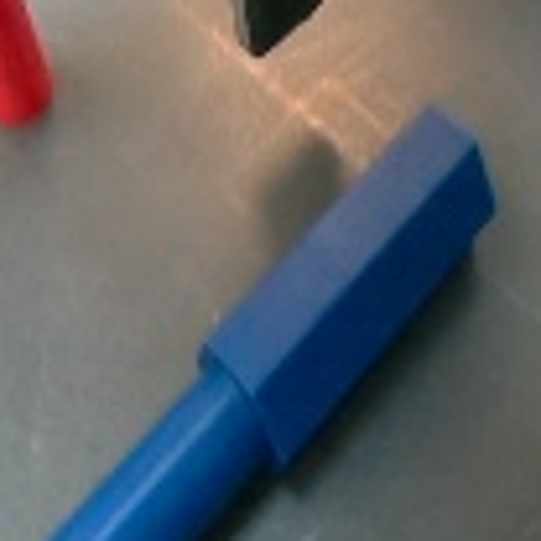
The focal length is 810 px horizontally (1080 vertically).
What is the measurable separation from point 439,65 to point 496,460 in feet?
0.252

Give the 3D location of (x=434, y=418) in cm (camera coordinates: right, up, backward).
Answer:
(2.9, -2.0, -14.1)

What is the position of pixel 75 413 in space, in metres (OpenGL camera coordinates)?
(-0.035, -0.020, -0.153)

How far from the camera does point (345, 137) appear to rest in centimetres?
17.7

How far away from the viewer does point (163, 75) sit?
0.635 feet

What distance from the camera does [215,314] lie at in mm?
159

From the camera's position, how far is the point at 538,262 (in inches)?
6.05

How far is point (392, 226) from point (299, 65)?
0.062 metres

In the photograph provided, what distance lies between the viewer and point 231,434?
5.05 inches

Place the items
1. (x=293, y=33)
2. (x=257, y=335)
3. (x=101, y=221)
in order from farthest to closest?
(x=293, y=33), (x=101, y=221), (x=257, y=335)

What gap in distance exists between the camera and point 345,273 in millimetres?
134

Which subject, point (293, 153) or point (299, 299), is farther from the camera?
point (293, 153)

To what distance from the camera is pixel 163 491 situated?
0.409ft

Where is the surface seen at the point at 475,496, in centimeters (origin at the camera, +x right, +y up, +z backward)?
(3.5, -2.9, -13.3)

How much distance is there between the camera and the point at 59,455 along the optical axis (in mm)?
149

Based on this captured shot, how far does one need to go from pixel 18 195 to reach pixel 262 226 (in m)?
0.053

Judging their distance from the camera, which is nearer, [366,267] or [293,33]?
[366,267]

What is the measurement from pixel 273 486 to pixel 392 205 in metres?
0.042

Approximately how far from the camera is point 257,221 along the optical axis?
169 millimetres

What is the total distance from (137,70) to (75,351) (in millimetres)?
59

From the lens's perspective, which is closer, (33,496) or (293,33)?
(33,496)

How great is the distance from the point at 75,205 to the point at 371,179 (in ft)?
0.222

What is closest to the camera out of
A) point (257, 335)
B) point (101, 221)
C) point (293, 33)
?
point (257, 335)
